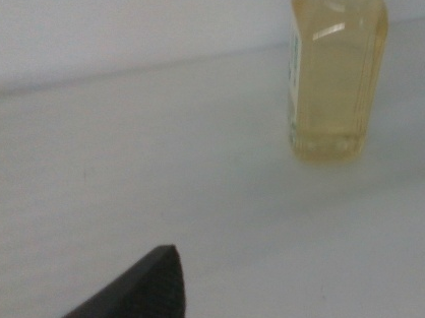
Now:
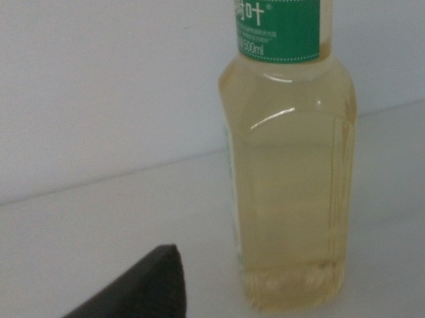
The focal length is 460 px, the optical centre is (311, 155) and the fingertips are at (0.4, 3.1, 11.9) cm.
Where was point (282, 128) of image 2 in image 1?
[334, 40]
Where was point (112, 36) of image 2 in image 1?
out of view
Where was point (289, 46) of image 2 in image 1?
out of view
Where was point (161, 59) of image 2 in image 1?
out of view
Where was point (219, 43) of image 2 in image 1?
out of view
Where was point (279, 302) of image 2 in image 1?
[316, 157]
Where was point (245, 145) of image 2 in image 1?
[308, 51]
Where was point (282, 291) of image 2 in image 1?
[319, 150]
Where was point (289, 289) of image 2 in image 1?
[324, 149]
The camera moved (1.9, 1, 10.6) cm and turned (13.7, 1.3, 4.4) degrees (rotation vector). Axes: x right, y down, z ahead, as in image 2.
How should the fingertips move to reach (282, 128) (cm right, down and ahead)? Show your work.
Same point in image 1: (334, 40)
Lens distortion: small
Without the rotation = (334, 40) rotated by (-13.7, -1.3, -4.4) degrees = (319, 151)
Disparity in x = 319 - 282 = 37 px
Pixels from centre = 319 - 311 = 8 px
Depth = (focal length * move right - pixels from centre * move ahead) / disparity = (460 * 1.9 - 8 * 10.6) / 37 = (874 - 84.8) / 37 = 789.2 / 37 = 21.3 cm
Right of the camera = (x - centre x) * depth / focal length = (282 - 311) * 21.3 / 460 = -1.3 cm
Down from the camera = (y - centre y) * depth / focal length = (128 - 155) * 21.3 / 460 = -1.3 cm
From the fingertips = (right, down, depth) - fingertips = (-1.3, -1.3, 21.3) - (0.4, 3.1, 11.9) = (-1.7, -4.4, 9.4) cm
Between the fingers? no
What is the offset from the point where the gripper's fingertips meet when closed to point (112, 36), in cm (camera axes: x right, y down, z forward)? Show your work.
Same point in image 1: out of view, so can't triangulate
Depth by eye: about 31.3 cm
Right of the camera = (x - centre x) * depth / focal length = (112 - 311) * 31.3 / 460 = -13.5 cm
Down from the camera = (y - centre y) * depth / focal length = (36 - 155) * 31.3 / 460 = -8.1 cm
From the fingertips = (right, down, depth) - fingertips = (-13.5, -8.1, 31.3) - (0.4, 3.1, 11.9) = (-13.9, -11.2, 19.4) cm
Between the fingers? no
